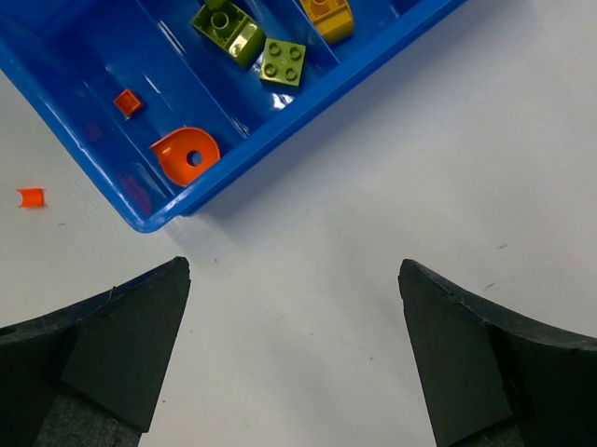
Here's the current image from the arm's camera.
Along the camera's left-right direction, which way would the orange lego at <127, 101> have to move to get farther from the yellow lego at <330, 16>: right or left?

Left

If things can only be pushed rightward in the camera's view, which of the orange lego at <127, 101> or the small lime green plastic brick at <283, 62> should be pushed to widen the gap between them?

The small lime green plastic brick

Suppose the right side of the image were blacked out. Would the part of the bright blue four-compartment plastic tray at <71, 53> be hidden?

No

The bright blue four-compartment plastic tray at <71, 53> should sit in the middle of the final image. Adding canvas is not allowed, only trimming: which side, left or right?

Right

